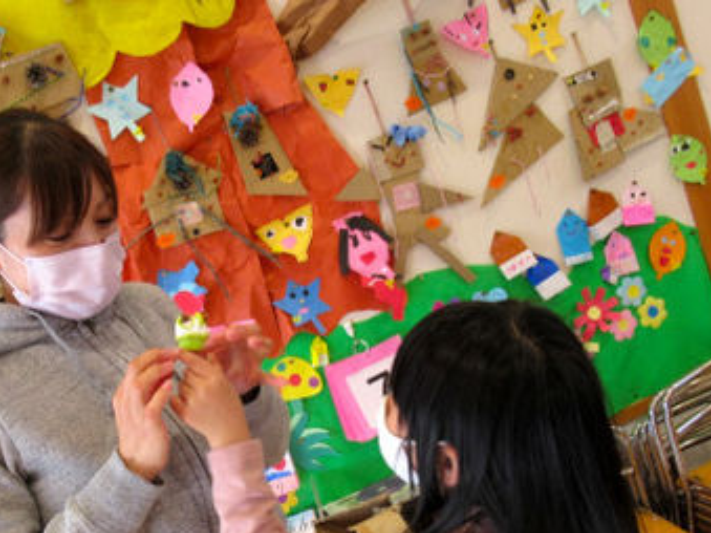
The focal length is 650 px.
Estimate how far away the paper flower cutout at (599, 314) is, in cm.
216.0
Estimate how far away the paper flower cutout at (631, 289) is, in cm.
216.4
